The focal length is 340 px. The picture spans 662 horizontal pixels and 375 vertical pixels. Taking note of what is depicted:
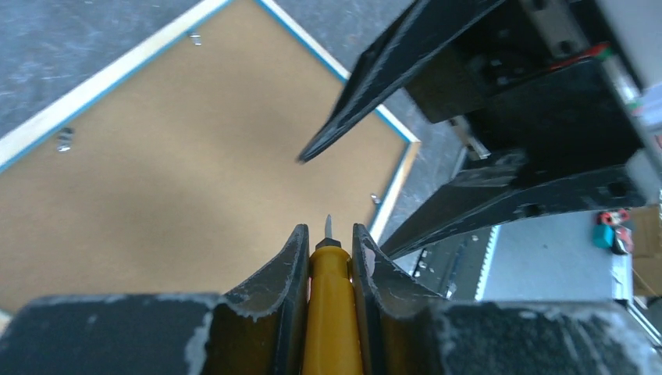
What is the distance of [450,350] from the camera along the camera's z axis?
32 millimetres

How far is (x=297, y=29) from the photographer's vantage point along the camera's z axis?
1.545 feet

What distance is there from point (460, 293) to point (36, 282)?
0.480m

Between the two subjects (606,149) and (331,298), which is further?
(606,149)

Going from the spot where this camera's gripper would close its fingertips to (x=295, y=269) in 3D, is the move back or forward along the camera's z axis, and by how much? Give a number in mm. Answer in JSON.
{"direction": "back", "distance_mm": 56}

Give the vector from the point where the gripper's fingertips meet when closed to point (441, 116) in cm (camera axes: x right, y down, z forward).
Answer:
(6.3, -6.1, 4.7)

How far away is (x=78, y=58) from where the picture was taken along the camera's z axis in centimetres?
31.9

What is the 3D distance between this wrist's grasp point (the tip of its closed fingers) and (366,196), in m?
0.299

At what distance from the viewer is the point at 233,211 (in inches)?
13.61

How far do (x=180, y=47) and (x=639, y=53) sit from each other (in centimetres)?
38.9

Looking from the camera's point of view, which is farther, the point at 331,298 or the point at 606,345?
the point at 331,298

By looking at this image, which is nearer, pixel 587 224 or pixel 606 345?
pixel 606 345

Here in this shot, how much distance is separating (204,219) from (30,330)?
31.2cm

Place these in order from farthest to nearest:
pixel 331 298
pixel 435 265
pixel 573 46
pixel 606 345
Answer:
1. pixel 435 265
2. pixel 573 46
3. pixel 331 298
4. pixel 606 345

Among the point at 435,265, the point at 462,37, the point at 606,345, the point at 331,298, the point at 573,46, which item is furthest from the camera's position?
the point at 435,265

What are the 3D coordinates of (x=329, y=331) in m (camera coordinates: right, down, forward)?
(-0.002, 0.038, 0.090)

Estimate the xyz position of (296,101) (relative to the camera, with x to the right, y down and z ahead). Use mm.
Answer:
(-51, -111, 431)

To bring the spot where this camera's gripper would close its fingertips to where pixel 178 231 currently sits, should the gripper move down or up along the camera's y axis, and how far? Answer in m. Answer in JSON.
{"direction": "down", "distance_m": 0.021}

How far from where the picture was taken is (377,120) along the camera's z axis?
49.9 centimetres

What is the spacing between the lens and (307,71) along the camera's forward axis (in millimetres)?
459

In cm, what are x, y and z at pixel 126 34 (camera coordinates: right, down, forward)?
(-21.9, -16.1, 35.0)

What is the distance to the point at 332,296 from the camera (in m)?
0.099

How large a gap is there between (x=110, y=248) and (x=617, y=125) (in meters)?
0.344

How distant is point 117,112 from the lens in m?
0.315

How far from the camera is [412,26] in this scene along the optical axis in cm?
13.5

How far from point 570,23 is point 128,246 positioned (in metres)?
0.331
